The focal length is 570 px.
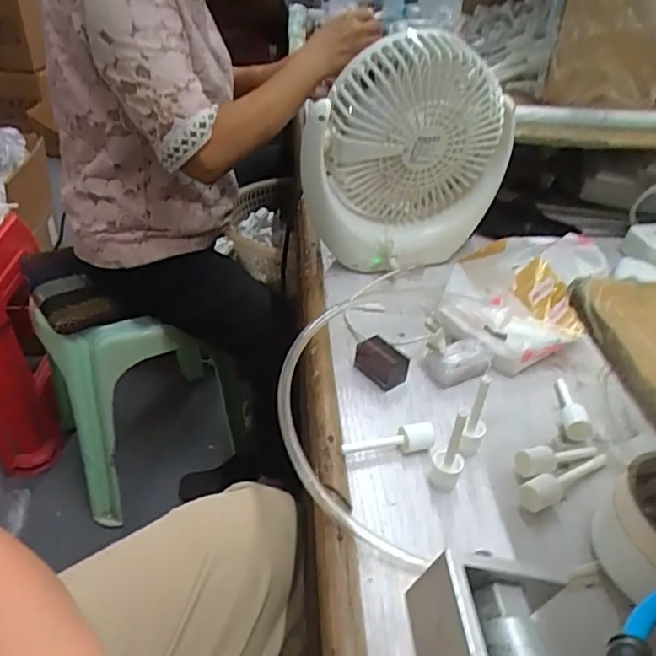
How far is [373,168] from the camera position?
0.520 m

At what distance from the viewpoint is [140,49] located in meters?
0.677

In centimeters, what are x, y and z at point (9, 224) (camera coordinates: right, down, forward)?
(-64.6, -21.0, 115.9)

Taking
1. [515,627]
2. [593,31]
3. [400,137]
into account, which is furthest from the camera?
[593,31]

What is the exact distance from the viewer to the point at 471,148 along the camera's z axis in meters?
0.536

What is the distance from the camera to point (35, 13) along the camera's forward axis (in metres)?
2.349

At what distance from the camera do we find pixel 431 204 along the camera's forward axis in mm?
590

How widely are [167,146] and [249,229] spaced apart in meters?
0.365

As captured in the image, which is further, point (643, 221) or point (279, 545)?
point (643, 221)

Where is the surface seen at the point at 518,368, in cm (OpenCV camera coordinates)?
(15.5, 3.3, 46.6)

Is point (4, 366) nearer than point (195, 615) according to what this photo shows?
No

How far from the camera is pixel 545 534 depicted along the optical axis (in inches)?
13.88

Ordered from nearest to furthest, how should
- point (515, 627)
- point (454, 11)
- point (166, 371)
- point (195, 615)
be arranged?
point (515, 627)
point (195, 615)
point (454, 11)
point (166, 371)

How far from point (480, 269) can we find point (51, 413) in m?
1.023

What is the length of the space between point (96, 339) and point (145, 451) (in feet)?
1.664

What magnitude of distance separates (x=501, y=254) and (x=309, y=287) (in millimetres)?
178

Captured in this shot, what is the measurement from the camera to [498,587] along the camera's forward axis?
23.9 centimetres

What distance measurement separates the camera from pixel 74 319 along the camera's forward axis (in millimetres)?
936

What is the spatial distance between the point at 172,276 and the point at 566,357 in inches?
24.01

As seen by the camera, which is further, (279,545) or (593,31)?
(593,31)

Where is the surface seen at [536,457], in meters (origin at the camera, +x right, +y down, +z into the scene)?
(0.138, 0.086, 0.378)

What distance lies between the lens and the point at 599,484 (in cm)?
38.4

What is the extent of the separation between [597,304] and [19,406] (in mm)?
1154
